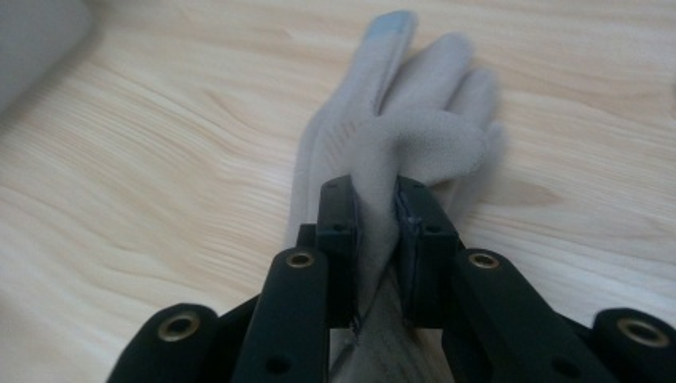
Operator: The spot at pixel (x=243, y=318) and the spot at pixel (x=99, y=340): which is further from the camera?
Robot: The spot at pixel (x=99, y=340)
Operator: How far is the spot at pixel (x=208, y=217) from where the picture was taken?
Robot: Around 0.164 m
Operator: Give me the range from the camera to the spot at pixel (x=131, y=243).
Robot: Around 0.166 m
Operator: Which has the larger depth value, the spot at pixel (x=646, y=259) or the spot at pixel (x=18, y=216)?
Robot: The spot at pixel (x=18, y=216)
Operator: How far are the spot at pixel (x=646, y=259) and the spot at pixel (x=18, y=216) from each other?
Robot: Around 0.292 m
Operator: Work out how far the spot at pixel (x=58, y=147) is from the camera's viewpoint.
Robot: Around 0.213 m
